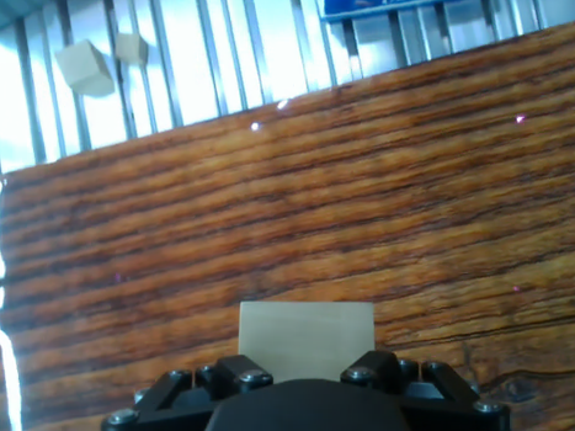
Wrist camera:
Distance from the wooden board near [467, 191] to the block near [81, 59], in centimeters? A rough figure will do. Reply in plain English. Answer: The distance separating the block near [81, 59] and the wooden board near [467, 191] is roughly 33 centimeters.
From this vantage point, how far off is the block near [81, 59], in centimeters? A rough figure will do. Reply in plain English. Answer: The block near [81, 59] appears at a camera distance of 45 centimeters.
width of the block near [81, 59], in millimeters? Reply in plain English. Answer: The block near [81, 59] is roughly 34 millimeters across.
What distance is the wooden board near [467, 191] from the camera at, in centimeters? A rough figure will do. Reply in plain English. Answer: The distance from the camera to the wooden board near [467, 191] is 47 centimeters.
